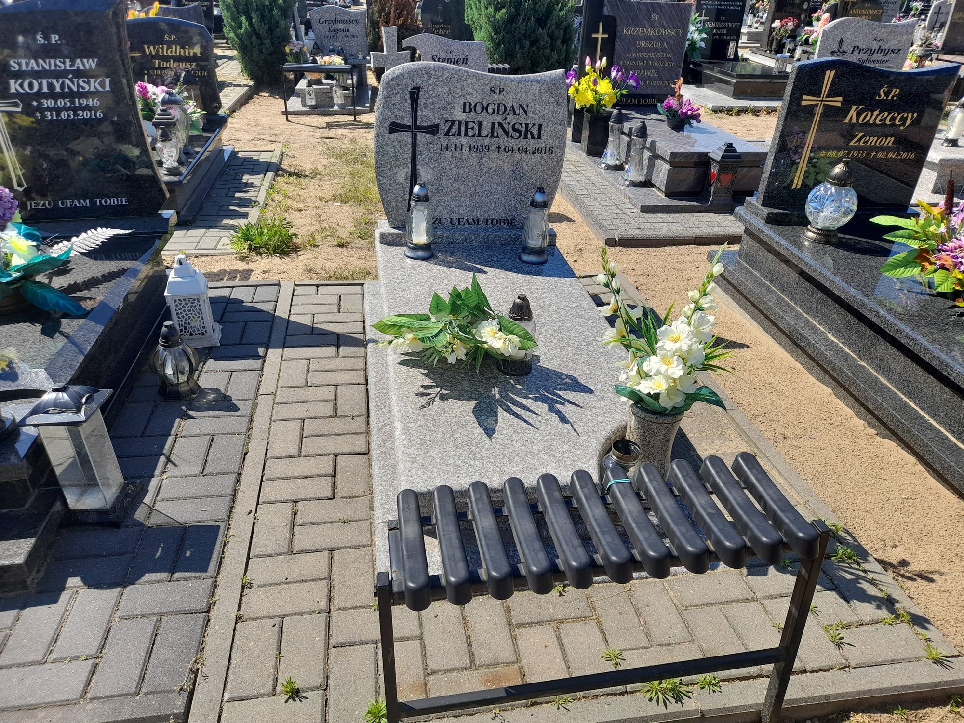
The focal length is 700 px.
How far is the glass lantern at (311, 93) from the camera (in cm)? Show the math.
Edge pixels: (306, 78), (311, 108)
Real size ≈ 30.9 cm
Size in the image = √((311 − 306)² + (108 − 78)²) = 30 px
Distance from the camera = focal length × real size ÷ size in the image = 700 × 30.9 ÷ 30 = 721.0 cm
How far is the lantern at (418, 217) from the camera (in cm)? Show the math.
Edge pixels: (419, 183), (418, 260)
Real size ≈ 32.2 cm
Size in the image = √((419 − 418)² + (260 − 183)²) = 77 px
Distance from the camera = focal length × real size ÷ size in the image = 700 × 32.2 ÷ 77 = 292.7 cm
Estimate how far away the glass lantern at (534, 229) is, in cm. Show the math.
Edge pixels: (538, 186), (533, 263)
Real size ≈ 32.7 cm
Size in the image = √((538 − 533)² + (263 − 186)²) = 77 px
Distance from the camera = focal length × real size ÷ size in the image = 700 × 32.7 ÷ 77 = 297.3 cm
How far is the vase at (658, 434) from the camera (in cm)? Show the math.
Edge pixels: (678, 412), (664, 476)
Real size ≈ 18.0 cm
Size in the image = √((678 − 664)² + (476 − 412)²) = 66 px
Distance from the camera = focal length × real size ÷ size in the image = 700 × 18.0 ÷ 66 = 190.9 cm
